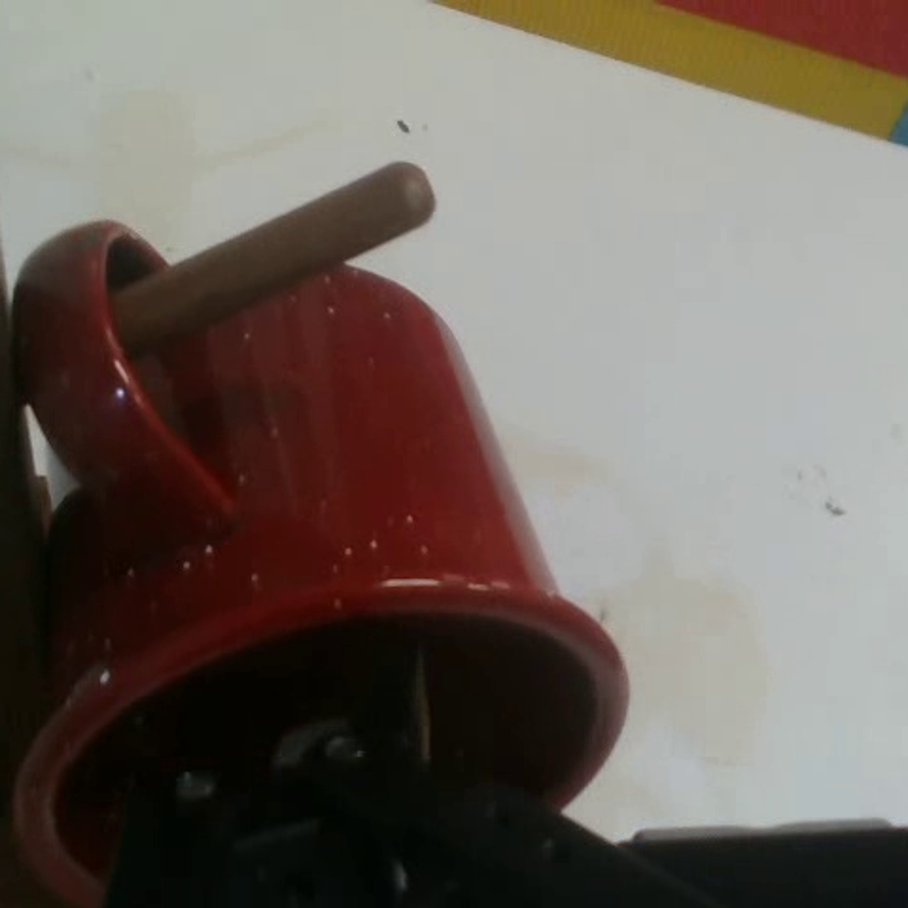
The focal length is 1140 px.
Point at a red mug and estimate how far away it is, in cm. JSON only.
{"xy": [294, 509], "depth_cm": 16.9}
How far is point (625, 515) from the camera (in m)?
0.35
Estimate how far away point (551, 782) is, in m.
0.21
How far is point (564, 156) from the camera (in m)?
0.46
